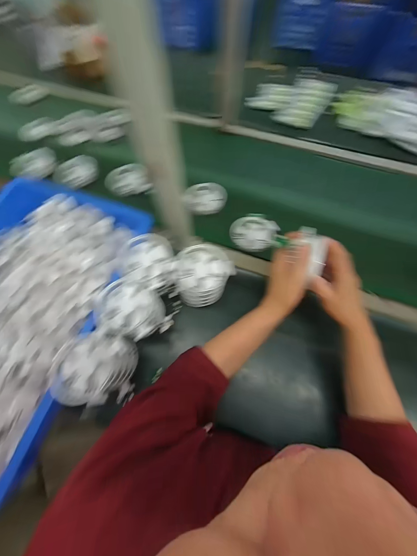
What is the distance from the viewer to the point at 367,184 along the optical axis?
49.11 inches

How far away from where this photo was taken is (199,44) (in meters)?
1.707

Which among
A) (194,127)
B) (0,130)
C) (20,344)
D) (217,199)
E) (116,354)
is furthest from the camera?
(0,130)

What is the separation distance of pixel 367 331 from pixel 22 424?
0.583m

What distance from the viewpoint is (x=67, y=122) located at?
706 millimetres

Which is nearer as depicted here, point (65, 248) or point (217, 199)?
point (65, 248)

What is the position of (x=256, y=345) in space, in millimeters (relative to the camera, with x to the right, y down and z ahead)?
(82, 116, 380)

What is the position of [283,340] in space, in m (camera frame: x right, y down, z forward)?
(0.163, 0.136, 0.481)

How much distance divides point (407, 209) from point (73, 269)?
138.7 cm

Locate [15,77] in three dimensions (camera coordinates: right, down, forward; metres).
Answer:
(-1.212, -1.261, 1.313)

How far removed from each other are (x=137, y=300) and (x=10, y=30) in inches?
74.74

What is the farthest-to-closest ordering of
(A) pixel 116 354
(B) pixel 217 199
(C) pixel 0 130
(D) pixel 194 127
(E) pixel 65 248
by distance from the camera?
(C) pixel 0 130 > (D) pixel 194 127 > (B) pixel 217 199 > (E) pixel 65 248 > (A) pixel 116 354

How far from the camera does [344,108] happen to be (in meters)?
0.702

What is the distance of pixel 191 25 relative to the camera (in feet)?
5.267

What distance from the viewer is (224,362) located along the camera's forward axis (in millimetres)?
372

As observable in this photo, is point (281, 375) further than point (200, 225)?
No

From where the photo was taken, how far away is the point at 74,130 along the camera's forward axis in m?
0.689

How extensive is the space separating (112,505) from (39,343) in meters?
0.336

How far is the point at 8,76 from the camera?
4.407 ft

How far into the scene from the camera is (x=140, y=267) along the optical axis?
413 mm

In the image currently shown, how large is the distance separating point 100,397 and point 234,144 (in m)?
0.740

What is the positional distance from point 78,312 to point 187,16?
233.9 centimetres

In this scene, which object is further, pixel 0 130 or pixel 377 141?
pixel 0 130
